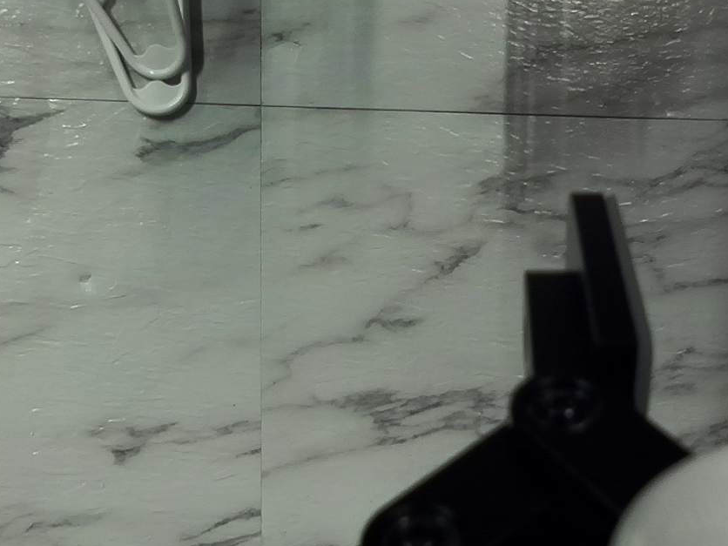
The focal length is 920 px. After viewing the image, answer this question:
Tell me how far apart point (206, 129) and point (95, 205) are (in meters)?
0.077

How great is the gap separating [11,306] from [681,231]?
1.350 feet

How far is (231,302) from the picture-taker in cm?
56.9

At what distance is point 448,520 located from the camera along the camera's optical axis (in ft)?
0.311

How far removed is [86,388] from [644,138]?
375 mm

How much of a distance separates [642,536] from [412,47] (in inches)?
20.37

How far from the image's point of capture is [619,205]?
584mm

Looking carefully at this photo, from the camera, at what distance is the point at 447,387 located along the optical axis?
58.4 centimetres

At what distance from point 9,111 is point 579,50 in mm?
340

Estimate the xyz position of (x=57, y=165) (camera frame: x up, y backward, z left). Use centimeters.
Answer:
(6.2, -55.4, 17.3)

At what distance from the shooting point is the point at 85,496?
57.2 cm

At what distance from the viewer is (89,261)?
560 mm

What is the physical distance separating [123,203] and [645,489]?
1.668 feet

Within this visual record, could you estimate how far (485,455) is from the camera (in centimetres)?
10.4

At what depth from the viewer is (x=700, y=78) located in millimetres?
582

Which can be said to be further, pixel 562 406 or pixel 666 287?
pixel 666 287

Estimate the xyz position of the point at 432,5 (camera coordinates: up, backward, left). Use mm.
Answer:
(165, -563, -43)

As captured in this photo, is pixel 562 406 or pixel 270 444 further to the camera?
pixel 270 444

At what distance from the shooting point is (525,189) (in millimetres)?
578

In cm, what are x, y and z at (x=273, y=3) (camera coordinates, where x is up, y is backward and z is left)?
(16.1, -55.6, 5.3)
